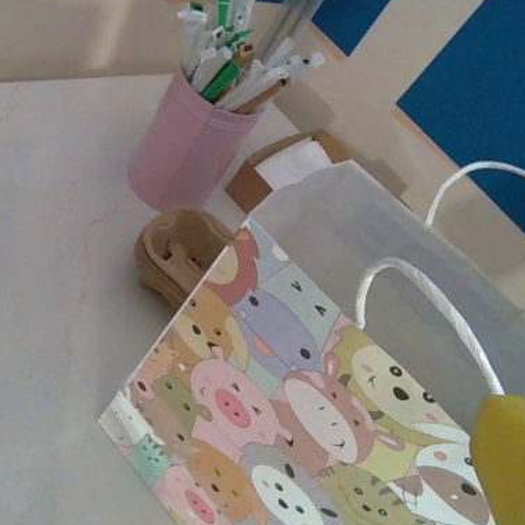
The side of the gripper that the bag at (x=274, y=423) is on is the right.
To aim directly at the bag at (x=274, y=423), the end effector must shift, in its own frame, down.
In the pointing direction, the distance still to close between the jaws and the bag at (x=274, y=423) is 15.5 cm.
